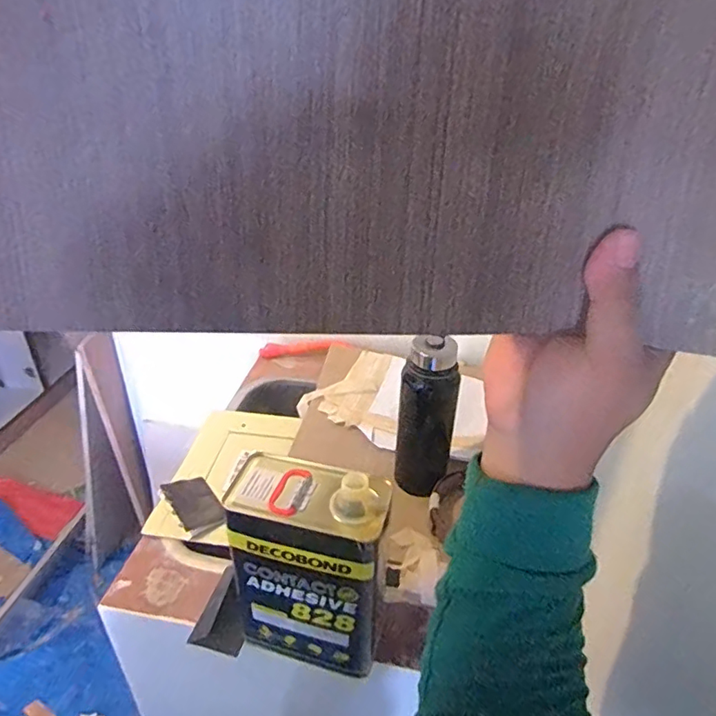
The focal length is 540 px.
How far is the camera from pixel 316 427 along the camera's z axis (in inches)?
38.12

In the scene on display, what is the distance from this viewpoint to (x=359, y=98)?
0.752 feet

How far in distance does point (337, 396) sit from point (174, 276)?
788 millimetres

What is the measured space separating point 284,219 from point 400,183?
0.181ft

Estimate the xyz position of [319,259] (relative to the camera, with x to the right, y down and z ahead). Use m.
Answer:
(-0.018, -0.047, 0.256)

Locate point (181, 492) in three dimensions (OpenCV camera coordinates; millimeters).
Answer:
(-273, 208, 835)

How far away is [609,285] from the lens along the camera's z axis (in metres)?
0.25

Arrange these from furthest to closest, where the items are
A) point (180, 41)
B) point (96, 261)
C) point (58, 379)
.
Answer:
point (58, 379) → point (96, 261) → point (180, 41)

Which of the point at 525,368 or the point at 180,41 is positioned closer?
the point at 180,41

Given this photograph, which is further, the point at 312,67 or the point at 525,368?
the point at 525,368

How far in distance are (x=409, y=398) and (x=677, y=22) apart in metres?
0.60

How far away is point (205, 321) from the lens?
25.9 centimetres

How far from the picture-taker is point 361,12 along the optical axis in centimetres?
21.5

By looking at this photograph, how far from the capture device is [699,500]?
30.9 cm

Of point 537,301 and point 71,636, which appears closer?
point 537,301

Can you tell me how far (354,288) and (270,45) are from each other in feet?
0.35

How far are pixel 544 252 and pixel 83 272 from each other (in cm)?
21.7

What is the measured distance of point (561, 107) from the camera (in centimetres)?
23.1

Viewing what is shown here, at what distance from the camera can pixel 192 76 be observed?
22.6 cm

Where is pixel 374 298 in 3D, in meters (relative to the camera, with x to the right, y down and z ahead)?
(0.008, -0.029, 0.262)

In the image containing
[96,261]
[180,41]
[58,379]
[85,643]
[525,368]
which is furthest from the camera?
[58,379]

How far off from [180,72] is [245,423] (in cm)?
82.3

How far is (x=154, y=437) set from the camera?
4.876 feet
